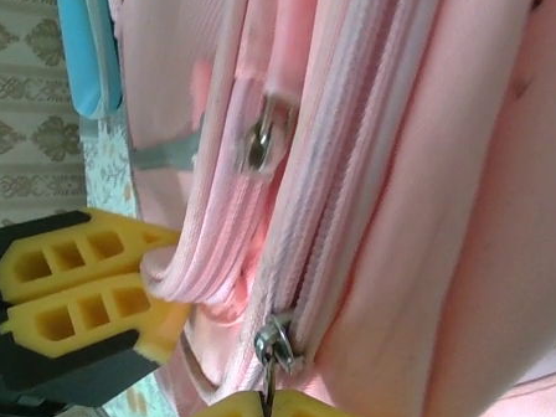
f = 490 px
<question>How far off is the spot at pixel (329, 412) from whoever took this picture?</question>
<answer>7.9 centimeters</answer>
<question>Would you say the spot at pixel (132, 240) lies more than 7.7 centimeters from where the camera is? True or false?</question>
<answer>True</answer>
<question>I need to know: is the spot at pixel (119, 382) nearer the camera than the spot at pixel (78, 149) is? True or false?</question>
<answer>True</answer>
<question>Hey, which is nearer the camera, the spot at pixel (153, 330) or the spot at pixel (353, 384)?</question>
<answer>The spot at pixel (353, 384)</answer>
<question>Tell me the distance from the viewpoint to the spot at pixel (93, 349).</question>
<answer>13.8 centimeters</answer>
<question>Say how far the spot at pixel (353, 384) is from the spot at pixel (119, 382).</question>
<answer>9.5 centimeters</answer>
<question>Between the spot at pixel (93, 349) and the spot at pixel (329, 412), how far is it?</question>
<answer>8.6 centimeters</answer>
